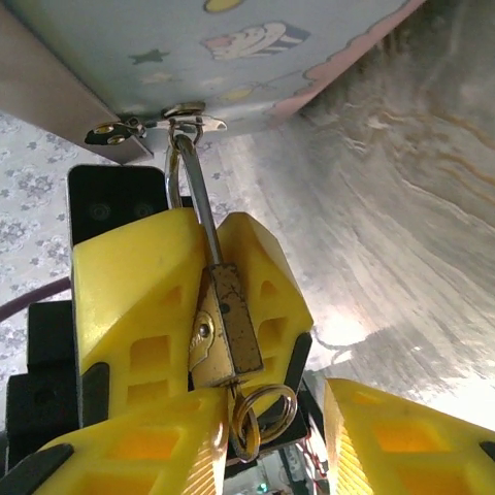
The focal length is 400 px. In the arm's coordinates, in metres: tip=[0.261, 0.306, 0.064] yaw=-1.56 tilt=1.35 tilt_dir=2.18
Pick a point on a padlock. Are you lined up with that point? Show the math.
Padlock: pixel (230, 332)
Spot straight below the gripper: (276, 400)
Offset right in the image ≈ -0.014 m
Offset up in the image ≈ 0.014 m
Image right, in the arm's axes = (cos(yaw), sin(yaw)) = (cos(-1.56), sin(-1.56)) = (0.011, -1.000)
Image up, in the arm's axes = (-sin(yaw), cos(yaw)) = (1.000, 0.011)
Move = offset right × image right + offset up × image up = -0.014 × (0.011, -1.000) + 0.014 × (1.000, 0.011) = (0.014, 0.014) m
Target = tip + move = (0.261, 0.306) + (0.014, 0.014) = (0.275, 0.320) m
Length of the move = √(0.014² + 0.014²) = 0.01980 m
Lined up (within 0.02 m)? 0.01980 < 0.02, so yes
